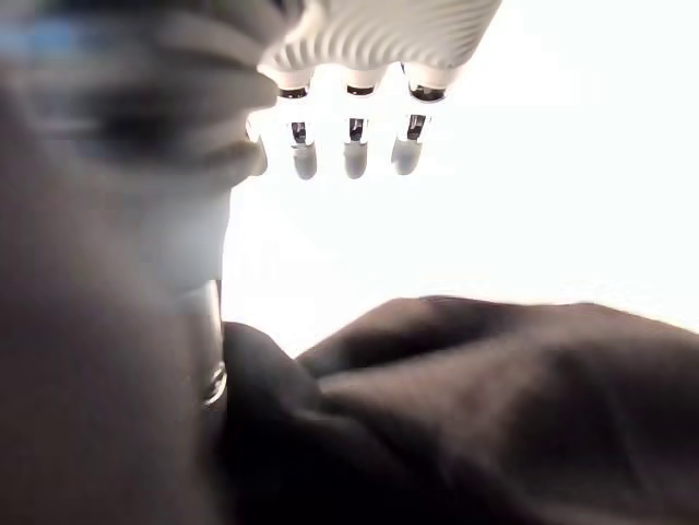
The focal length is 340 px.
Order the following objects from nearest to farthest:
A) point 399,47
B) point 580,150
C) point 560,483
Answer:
1. point 560,483
2. point 399,47
3. point 580,150

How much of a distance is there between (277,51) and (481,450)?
0.355ft

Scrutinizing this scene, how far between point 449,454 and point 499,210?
1.624 feet

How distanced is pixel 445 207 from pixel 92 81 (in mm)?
486

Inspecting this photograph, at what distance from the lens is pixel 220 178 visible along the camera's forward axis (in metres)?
0.062

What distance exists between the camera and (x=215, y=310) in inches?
2.48

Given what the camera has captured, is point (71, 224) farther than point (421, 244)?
No

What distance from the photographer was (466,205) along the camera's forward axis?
1.606 ft

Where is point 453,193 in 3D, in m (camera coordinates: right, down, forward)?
(0.171, -0.121, 0.489)

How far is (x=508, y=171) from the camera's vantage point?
47.7cm

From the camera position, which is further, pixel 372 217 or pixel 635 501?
pixel 372 217

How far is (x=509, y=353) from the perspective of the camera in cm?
7.2

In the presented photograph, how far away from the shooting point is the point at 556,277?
0.485 metres

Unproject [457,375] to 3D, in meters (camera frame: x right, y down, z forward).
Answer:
(0.025, 0.019, 0.069)

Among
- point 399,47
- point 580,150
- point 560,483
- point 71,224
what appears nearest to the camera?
point 71,224

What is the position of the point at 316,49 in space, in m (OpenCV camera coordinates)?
(-0.005, -0.065, 0.098)

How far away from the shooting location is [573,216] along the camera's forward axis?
47.2 cm

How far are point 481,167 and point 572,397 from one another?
480 millimetres

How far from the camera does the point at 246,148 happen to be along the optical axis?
6.4cm

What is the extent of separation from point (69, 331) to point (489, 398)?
0.065m

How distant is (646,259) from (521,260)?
0.155 meters

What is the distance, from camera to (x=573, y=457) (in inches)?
2.44
